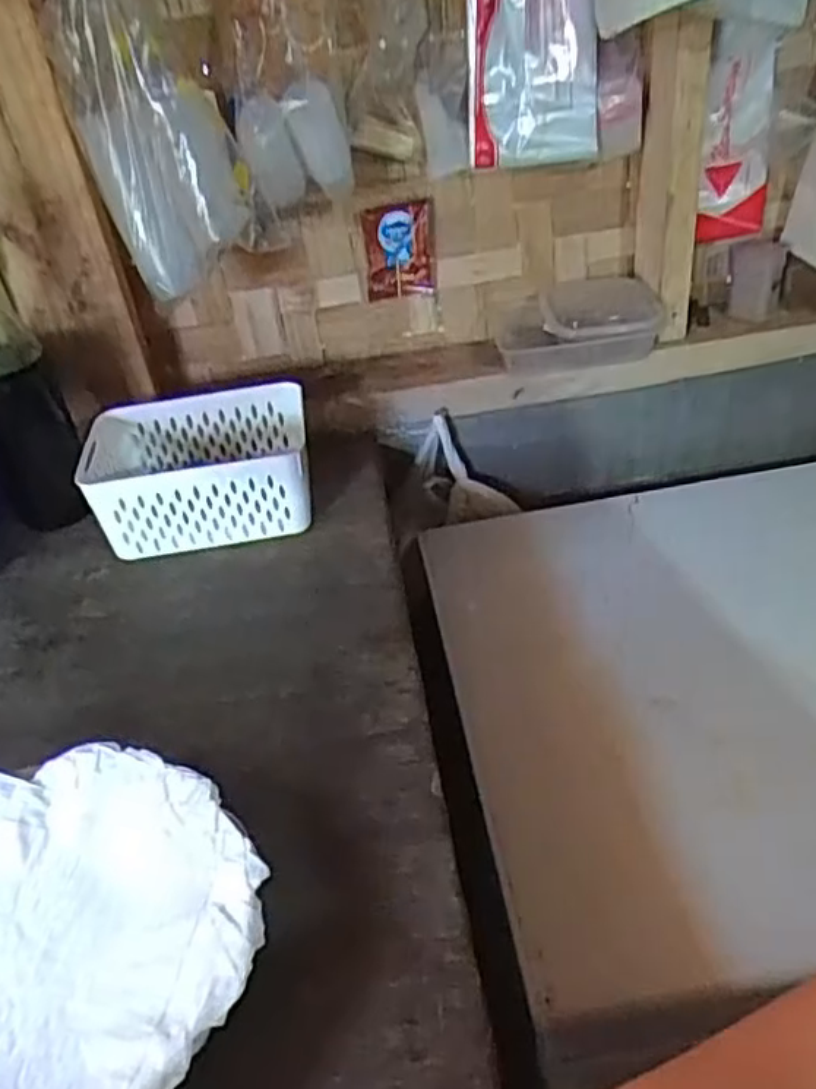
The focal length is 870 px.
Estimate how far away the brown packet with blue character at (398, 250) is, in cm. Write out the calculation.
Endpoints: (397, 202), (397, 298)
Actual size ~ 10.1 cm
Apparent size = 298 - 202 = 96 px
Distance from the camera = focal length * actual size / apparent size = 870 * 10.1 / 96 = 91.5 cm
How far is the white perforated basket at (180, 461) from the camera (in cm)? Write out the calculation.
Endpoints: (78, 489), (308, 451)
Actual size ~ 22.6 cm
Apparent size = sqrt((308 - 78)**2 + (489 - 451)**2) = 233 px
Distance from the camera = focal length * actual size / apparent size = 870 * 22.6 / 233 = 84.4 cm
